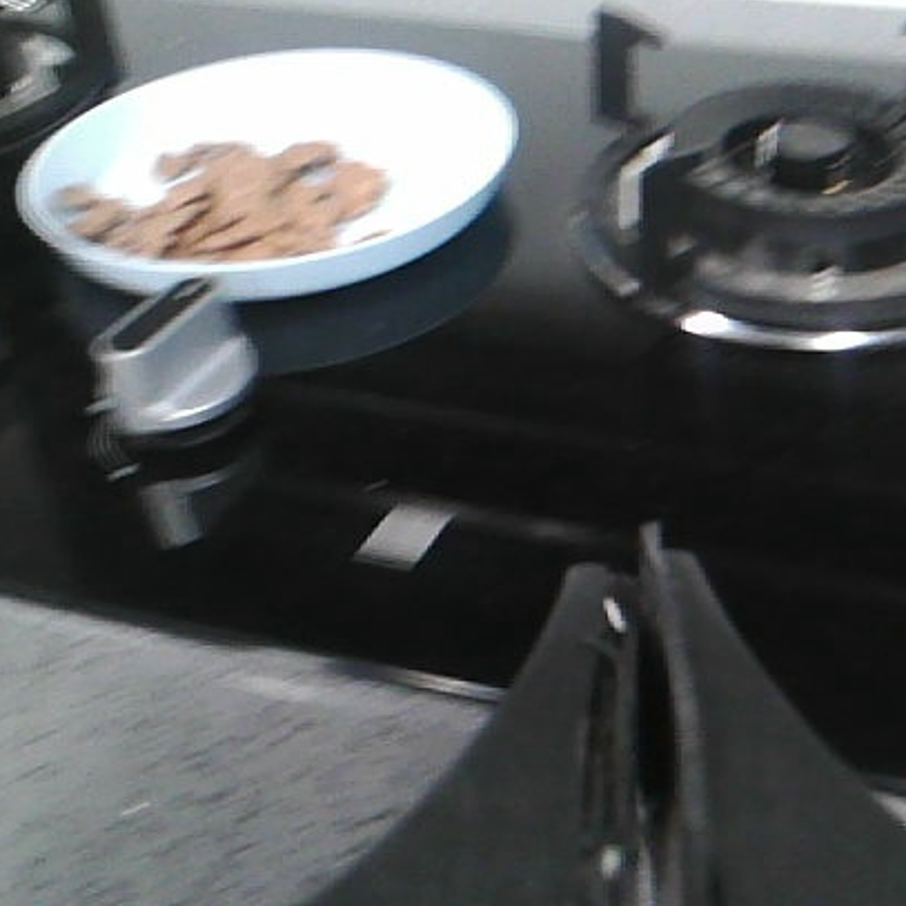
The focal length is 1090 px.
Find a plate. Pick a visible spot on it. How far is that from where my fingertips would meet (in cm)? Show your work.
Where the fingertips would meet: pixel (641, 646), depth: about 11.7 cm
Plate: pixel (406, 114), depth: about 49.3 cm
Forward = object depth - fingertip depth = 49.3 - 11.7 = 37.6 cm
Right of the fingertips: about -9.6 cm
Down from the fingertips: about -13.6 cm
Total distance = sqrt(forward^2 + right^2 + down^2) = sqrt(37.6^2 + (-9.6)^2 + (-13.6)^2) = 41.1 cm
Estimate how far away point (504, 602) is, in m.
0.28
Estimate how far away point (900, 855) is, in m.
0.07
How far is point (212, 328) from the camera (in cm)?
32.5
